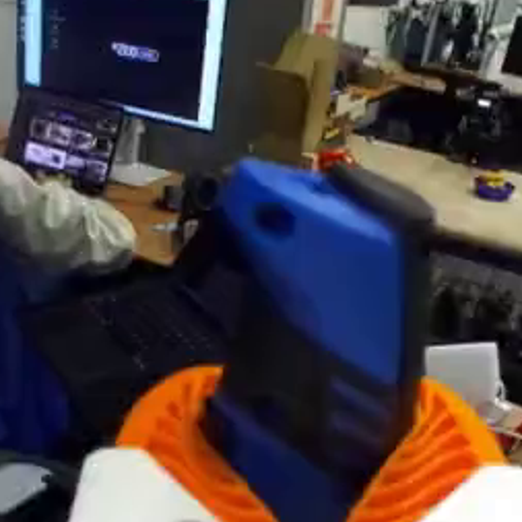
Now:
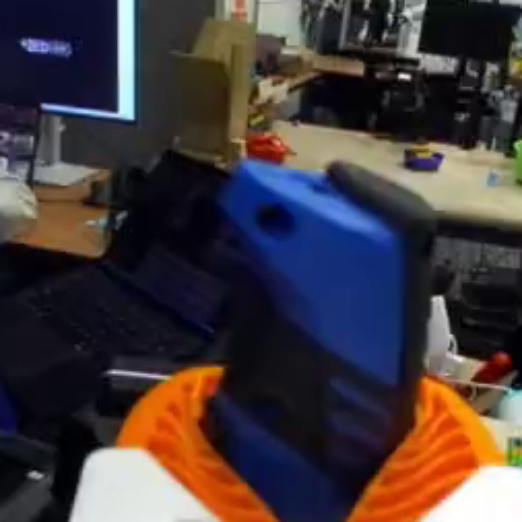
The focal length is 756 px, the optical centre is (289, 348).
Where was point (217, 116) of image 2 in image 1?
[293, 130]
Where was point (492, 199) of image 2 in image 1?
out of view
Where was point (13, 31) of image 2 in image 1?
[105, 34]
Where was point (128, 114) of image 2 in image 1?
[207, 123]
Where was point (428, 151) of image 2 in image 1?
[499, 180]
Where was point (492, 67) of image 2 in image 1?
out of view
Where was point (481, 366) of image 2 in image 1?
out of view
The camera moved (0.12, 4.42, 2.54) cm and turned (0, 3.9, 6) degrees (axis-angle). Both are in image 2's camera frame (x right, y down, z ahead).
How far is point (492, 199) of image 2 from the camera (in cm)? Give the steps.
In image 1: out of view, so can't triangulate
Depth by eye ≈ 231.5 cm
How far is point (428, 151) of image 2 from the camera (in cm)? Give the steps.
In image 1: (499, 180)
Lens distortion: small
Corrected for the turn = (499, 180) rotated by (0, -3.9, -6) degrees = (426, 165)
Parallax in y = 165 - 151 = 14 px
Pixels from centre = 165 - 348 = -183 px
Depth = (focal length · move down - pixels from centre · move ahead) / parallax = (756 · 4.42 - (-183) · 2.54) / 14 = (3341.52 - (-464.82)) / 14 = 3806.34 / 14 = 271.9 cm
